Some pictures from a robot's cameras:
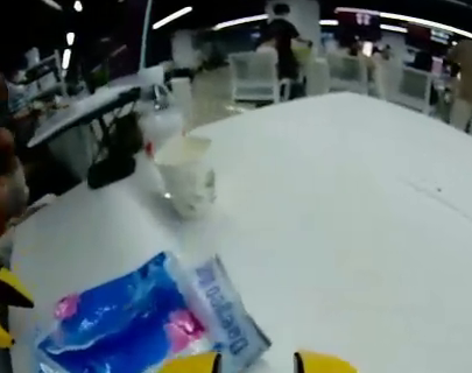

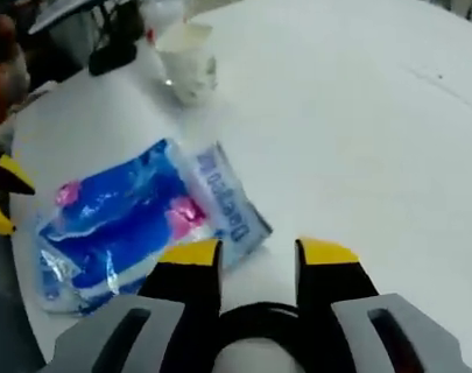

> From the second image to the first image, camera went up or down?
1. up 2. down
1
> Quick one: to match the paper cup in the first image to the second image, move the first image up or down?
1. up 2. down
1
